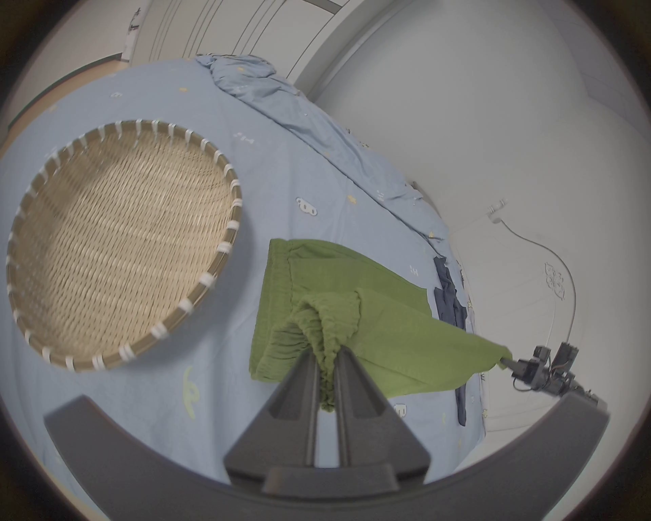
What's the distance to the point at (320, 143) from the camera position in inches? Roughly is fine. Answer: 20
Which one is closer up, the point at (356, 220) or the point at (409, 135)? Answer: point at (356, 220)
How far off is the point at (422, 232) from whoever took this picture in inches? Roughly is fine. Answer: 29
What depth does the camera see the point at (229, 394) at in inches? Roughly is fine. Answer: 6
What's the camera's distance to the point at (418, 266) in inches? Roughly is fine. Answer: 23
